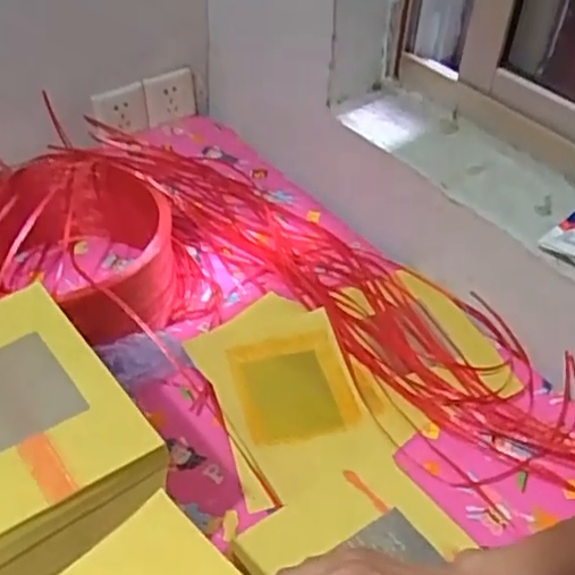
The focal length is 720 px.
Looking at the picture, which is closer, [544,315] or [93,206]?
[544,315]

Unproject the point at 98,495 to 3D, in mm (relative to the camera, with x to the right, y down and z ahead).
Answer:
(-137, 150, 513)

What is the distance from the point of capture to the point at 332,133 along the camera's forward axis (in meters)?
0.974

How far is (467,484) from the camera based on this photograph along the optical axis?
28.16 inches

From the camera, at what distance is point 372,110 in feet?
3.194

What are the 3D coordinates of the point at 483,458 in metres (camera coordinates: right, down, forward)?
(0.198, 0.173, 0.737)

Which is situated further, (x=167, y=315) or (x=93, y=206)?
(x=93, y=206)

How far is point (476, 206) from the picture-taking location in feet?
2.711

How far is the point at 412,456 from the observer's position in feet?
2.421

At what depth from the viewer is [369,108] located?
97.8 cm

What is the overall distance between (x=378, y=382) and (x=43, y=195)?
49.8 cm

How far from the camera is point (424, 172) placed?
889mm

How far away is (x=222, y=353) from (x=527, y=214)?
371 mm

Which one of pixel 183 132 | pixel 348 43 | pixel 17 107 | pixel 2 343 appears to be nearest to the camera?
pixel 2 343

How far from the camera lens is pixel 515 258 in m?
0.809

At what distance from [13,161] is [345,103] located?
0.510 meters

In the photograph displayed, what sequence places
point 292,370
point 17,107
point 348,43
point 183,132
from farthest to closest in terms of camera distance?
point 183,132 → point 17,107 → point 348,43 → point 292,370

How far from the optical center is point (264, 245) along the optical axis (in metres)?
0.988

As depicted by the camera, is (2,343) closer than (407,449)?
Yes

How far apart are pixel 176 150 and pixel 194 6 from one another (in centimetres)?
23.4

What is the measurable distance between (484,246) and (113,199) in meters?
0.475

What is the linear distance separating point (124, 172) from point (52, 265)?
154mm

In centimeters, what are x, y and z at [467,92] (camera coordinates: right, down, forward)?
(22.1, -23.9, 91.0)
